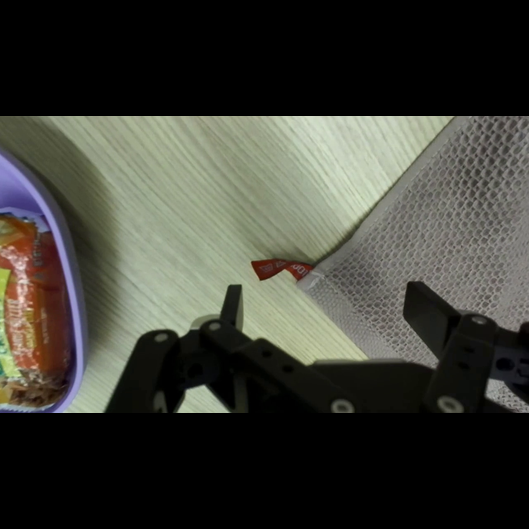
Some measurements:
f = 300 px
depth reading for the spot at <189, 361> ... 4.2 inches
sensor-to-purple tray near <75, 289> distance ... 6.1 inches
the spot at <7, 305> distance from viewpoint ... 6.0 inches
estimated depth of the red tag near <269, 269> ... 7.2 inches
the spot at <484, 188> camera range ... 7.2 inches
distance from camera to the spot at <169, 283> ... 7.6 inches
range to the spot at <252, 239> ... 7.4 inches
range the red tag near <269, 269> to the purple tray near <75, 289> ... 4.1 inches
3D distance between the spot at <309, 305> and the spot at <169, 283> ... 3.7 inches
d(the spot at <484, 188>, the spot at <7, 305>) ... 10.7 inches
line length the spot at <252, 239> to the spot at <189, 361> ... 3.8 inches
